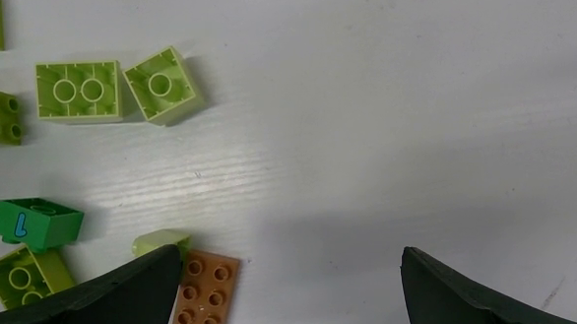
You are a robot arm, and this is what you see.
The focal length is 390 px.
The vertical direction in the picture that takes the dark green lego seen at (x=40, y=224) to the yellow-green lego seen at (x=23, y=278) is down.
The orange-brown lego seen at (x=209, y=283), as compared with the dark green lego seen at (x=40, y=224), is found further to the right in the image.
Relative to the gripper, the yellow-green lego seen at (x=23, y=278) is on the left.
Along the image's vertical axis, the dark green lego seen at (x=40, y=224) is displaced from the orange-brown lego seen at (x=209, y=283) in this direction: up.
